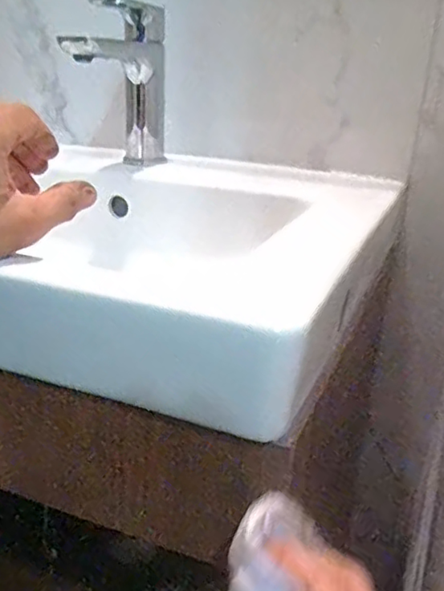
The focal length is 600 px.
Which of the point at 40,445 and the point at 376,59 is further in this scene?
the point at 40,445

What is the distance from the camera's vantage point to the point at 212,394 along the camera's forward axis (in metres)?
0.32

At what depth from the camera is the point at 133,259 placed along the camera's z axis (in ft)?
2.15

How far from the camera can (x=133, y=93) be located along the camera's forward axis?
0.64m

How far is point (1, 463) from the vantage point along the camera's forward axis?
752 mm

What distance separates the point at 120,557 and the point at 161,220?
0.48 m

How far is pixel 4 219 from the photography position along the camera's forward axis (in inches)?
12.87

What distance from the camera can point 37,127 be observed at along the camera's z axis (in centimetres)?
35.7

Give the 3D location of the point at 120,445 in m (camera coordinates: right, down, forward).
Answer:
(-0.138, 0.205, 0.812)

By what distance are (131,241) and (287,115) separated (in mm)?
226

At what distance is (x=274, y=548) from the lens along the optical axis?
27.6cm

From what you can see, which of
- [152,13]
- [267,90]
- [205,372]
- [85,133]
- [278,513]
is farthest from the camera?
[85,133]

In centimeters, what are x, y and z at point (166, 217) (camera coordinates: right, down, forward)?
(-5.8, -8.1, 63.6)

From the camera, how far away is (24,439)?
0.76m

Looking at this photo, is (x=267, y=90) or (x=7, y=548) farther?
(x=7, y=548)

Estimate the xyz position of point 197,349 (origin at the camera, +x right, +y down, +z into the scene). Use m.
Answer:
(-0.012, 0.027, 0.305)

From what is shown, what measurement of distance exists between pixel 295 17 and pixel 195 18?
0.437ft

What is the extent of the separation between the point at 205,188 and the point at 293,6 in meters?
0.21

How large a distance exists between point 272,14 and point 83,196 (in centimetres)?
39.7

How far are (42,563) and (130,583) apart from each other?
12.2 cm

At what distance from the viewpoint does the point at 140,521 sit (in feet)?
2.71

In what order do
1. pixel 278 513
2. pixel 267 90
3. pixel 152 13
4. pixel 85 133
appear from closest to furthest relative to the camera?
1. pixel 278 513
2. pixel 152 13
3. pixel 267 90
4. pixel 85 133

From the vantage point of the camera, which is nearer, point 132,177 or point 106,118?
point 132,177
